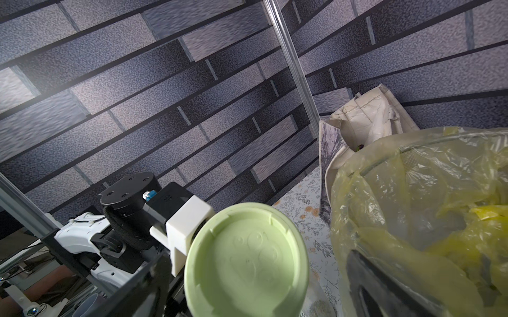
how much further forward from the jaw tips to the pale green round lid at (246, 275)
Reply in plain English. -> The remaining forward travel before the fingers are even with the pale green round lid at (246, 275) is 0.5 centimeters.
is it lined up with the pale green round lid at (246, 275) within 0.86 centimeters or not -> no
